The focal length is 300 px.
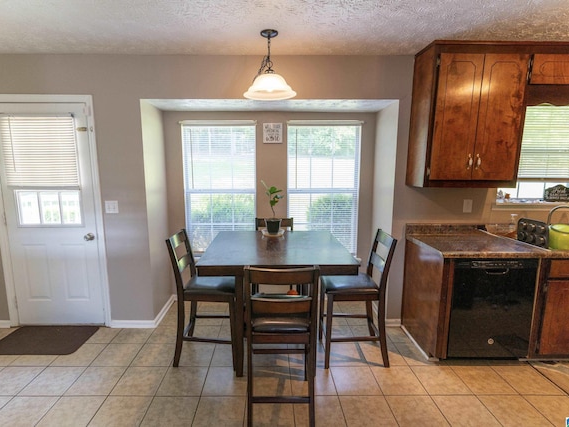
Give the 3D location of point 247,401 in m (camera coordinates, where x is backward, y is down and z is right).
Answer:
(-1.81, 1.14, -0.23)

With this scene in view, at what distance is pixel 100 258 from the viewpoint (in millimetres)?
2721

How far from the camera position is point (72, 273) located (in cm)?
274

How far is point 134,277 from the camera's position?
2753 millimetres

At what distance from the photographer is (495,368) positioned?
2347 mm

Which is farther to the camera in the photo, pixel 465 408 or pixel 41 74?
pixel 41 74

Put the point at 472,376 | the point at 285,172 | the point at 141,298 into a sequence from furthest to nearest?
the point at 285,172
the point at 141,298
the point at 472,376

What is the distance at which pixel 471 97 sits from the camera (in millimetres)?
2356

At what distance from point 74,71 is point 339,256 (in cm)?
267

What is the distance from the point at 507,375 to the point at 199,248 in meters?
2.96

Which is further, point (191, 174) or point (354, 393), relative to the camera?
point (191, 174)

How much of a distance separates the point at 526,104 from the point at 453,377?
213 cm

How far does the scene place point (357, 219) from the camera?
3421mm

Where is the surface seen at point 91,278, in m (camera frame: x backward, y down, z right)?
(-2.75, 0.61, -1.83)

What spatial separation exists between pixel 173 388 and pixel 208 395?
0.27m

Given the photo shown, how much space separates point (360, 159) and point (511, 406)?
2.33m

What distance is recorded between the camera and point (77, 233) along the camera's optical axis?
2685mm

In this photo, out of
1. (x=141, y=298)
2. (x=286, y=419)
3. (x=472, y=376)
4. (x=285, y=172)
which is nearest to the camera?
(x=286, y=419)

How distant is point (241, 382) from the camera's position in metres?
2.11

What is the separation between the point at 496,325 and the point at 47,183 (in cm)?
388

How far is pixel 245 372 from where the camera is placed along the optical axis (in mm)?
2215

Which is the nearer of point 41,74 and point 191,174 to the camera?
point 41,74

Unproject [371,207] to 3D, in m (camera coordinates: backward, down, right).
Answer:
(-3.41, -0.07, 0.97)
